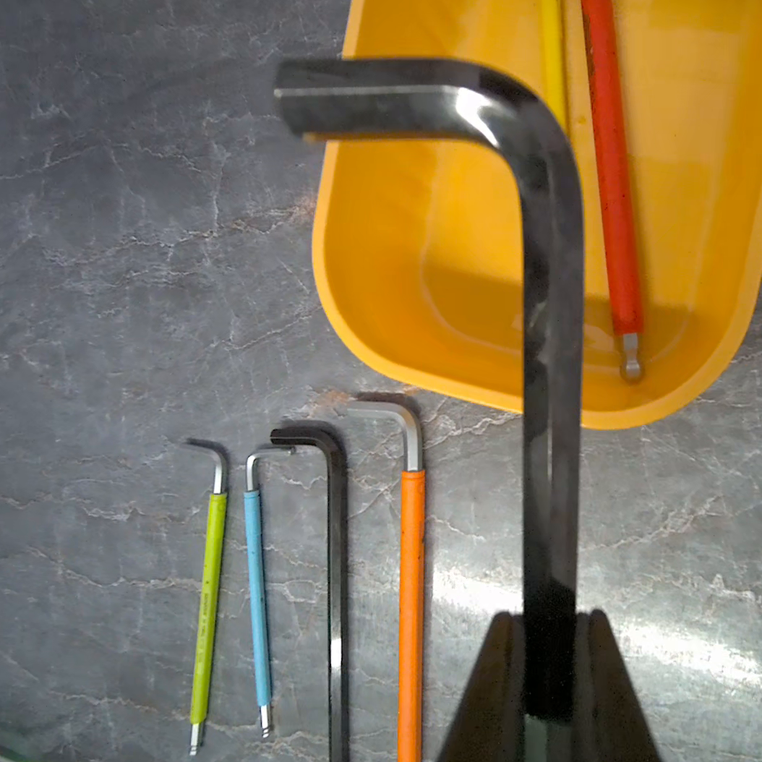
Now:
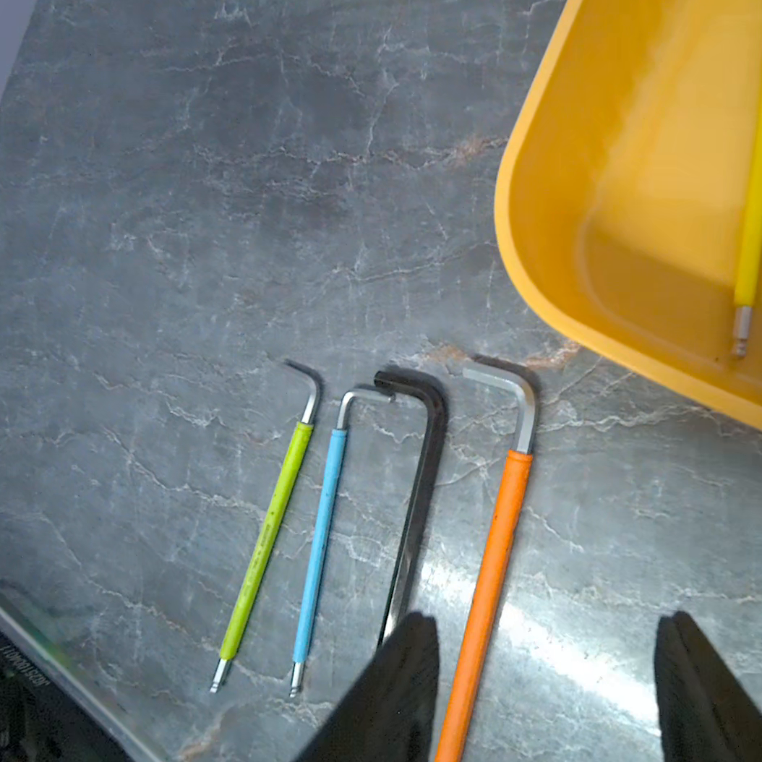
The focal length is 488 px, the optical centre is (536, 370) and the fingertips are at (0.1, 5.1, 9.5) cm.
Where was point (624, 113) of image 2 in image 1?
[435, 147]
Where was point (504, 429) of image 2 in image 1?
[396, 453]
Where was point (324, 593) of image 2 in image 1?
[273, 638]
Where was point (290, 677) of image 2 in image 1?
[260, 720]
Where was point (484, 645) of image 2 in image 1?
[418, 644]
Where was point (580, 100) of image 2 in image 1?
[380, 155]
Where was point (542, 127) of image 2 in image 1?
[346, 191]
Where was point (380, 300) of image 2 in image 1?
[261, 363]
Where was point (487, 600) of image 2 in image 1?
[412, 605]
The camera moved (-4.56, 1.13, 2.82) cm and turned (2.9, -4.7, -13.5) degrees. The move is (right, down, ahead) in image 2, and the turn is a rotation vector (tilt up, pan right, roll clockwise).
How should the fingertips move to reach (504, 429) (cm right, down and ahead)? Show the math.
Same point in image 1: (396, 453)
Lens distortion: small
With the camera's turn undone = (396, 453) rotated by (-2.9, 4.7, 13.5) degrees = (419, 446)
Parallax in x = 419 - 504 = -85 px
Pixels from centre = 419 - 536 = -117 px
Depth = (focal length * move right - pixels from centre * move ahead) / parallax = (488 * (-4.56) - (-117) * 2.82) / (-85) = (-2225.28 - (-329.94)) / (-85) = -1895.34 / (-85) = 22.3 cm
Right of the camera ≈ -1.5 cm
Down from the camera ≈ 2.5 cm
From the fingertips = (right, down, depth) - fingertips = (-1.5, 2.5, 22.3) - (0.1, 5.1, 9.5) = (-1.6, -2.6, 12.8) cm
Between the fingers? no
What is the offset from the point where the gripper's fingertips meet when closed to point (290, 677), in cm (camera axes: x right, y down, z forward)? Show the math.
Same point in image 1: (260, 720)
Lens distortion: small, but non-square pixels can throw off triangulation
Depth ≈ 24.8 cm
Right of the camera ≈ -12.6 cm
Down from the camera ≈ 14.6 cm
From the fingertips = (right, down, depth) - fingertips = (-12.6, 14.6, 24.8) - (0.1, 5.1, 9.5) = (-12.7, 9.5, 15.3) cm
Between the fingers? no
